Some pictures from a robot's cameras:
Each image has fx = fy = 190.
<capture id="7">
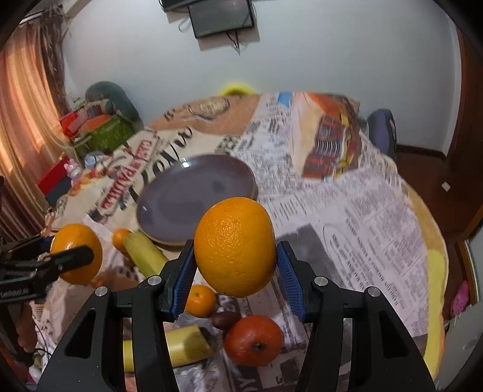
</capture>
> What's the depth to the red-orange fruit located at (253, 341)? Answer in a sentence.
I'd say 0.111 meters.
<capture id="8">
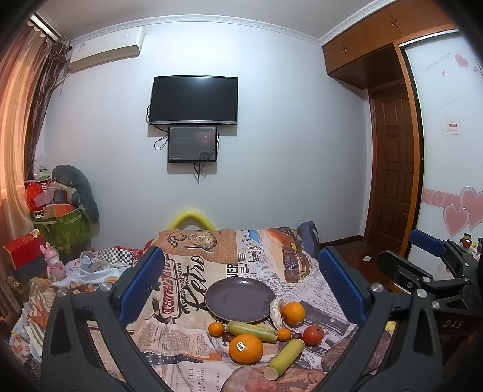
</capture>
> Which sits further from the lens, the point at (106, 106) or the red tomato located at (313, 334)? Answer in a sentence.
The point at (106, 106) is more distant.
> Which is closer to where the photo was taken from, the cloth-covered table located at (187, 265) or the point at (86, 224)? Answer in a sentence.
The cloth-covered table located at (187, 265) sits closer.
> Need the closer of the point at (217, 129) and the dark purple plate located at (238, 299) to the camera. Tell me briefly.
the dark purple plate located at (238, 299)
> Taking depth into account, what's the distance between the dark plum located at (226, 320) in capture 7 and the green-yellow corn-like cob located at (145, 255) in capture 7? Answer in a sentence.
That's roughly 0.113 meters.
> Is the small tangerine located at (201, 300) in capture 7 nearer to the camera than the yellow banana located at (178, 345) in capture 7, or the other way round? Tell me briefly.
The yellow banana.
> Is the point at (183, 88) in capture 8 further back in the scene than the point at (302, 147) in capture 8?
no
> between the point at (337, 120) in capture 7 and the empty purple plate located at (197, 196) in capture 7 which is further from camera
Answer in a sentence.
I'd go with the point at (337, 120) in capture 7.
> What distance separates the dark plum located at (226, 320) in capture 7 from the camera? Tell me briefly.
Looks like 0.147 meters.
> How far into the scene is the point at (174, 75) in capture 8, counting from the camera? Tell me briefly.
1.238 meters.
